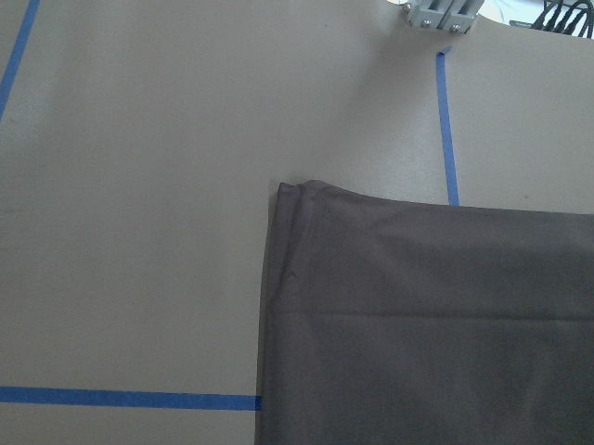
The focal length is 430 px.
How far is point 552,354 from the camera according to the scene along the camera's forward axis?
1.153 feet

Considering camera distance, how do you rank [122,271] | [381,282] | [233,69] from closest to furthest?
[122,271], [381,282], [233,69]

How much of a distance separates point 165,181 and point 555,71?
16.76 inches

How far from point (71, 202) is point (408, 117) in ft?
1.014

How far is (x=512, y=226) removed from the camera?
0.391m

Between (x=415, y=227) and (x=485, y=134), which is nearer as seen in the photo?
(x=415, y=227)

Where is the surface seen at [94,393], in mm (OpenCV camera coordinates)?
(-139, 116, 295)

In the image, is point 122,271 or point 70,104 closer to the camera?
point 122,271

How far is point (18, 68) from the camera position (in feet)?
1.230

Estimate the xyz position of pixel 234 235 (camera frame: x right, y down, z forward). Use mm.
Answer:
(-51, 9, 350)

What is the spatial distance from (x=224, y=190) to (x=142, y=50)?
0.527 feet

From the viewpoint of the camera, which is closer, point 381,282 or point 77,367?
point 77,367

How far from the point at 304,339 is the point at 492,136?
0.895 feet

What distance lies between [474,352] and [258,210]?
0.208 metres

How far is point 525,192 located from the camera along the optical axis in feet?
1.335

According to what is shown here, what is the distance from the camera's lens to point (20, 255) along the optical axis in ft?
1.051

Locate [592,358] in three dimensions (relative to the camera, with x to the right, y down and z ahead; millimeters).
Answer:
(243, 110, 354)

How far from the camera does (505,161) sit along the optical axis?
1.365 feet

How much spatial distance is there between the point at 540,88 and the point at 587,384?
29.6 cm

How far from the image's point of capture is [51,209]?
336 mm

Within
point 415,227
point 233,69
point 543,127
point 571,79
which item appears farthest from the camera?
point 571,79

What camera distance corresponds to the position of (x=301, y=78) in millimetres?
415

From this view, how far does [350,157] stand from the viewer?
39.3cm
